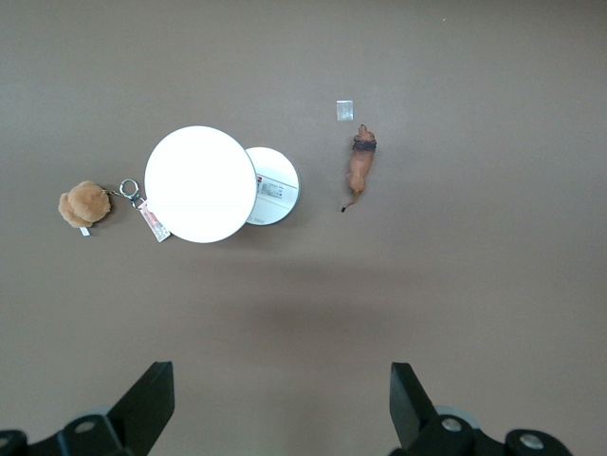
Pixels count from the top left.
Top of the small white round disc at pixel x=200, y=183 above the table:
22 cm
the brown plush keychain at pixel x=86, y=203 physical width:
8 cm
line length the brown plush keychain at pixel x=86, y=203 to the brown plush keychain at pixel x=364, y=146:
44 cm
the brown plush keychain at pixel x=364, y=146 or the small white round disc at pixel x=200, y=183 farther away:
the brown plush keychain
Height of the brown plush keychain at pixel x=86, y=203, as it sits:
4 cm
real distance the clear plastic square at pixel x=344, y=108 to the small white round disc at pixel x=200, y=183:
29 cm
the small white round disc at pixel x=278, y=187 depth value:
56 cm
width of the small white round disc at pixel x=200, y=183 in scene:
11 cm
